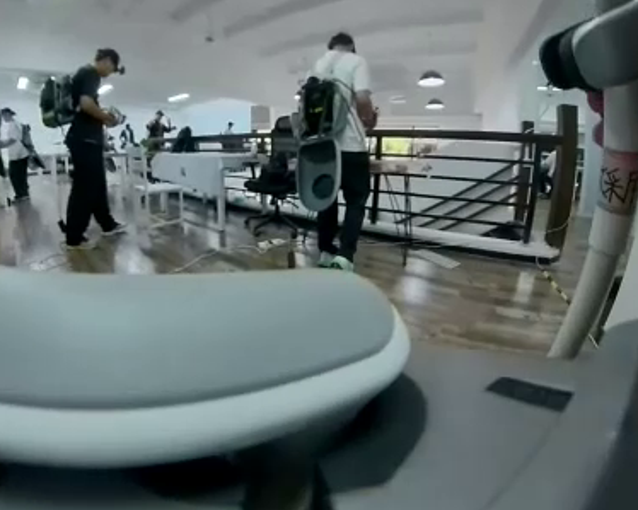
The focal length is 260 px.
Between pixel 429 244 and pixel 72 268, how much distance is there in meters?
2.83

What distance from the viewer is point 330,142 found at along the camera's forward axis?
1.43m

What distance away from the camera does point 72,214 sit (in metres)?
1.44

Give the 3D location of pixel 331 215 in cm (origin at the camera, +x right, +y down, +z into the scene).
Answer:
(9.3, -26.7, 180.7)

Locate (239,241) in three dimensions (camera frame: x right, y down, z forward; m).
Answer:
(-0.693, -0.104, 2.227)

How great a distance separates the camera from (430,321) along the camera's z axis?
137.9 centimetres

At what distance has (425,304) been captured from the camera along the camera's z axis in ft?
5.00

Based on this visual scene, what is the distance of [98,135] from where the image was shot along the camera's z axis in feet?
4.45

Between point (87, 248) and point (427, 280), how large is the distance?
8.418 ft

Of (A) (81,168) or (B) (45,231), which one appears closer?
(A) (81,168)

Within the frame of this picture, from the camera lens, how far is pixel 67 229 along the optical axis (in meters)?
1.47

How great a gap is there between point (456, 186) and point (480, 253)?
0.62 meters

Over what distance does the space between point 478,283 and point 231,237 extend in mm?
1973

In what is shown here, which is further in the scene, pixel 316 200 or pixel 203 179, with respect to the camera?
pixel 203 179

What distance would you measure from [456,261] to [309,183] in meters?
1.34

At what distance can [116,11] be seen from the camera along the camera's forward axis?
1967 mm

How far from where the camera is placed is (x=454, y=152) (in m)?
2.14

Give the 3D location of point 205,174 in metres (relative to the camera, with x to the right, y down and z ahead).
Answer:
(-1.044, -0.722, 2.151)

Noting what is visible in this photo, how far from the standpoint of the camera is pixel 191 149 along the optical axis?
3139 millimetres

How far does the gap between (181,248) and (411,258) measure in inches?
73.11
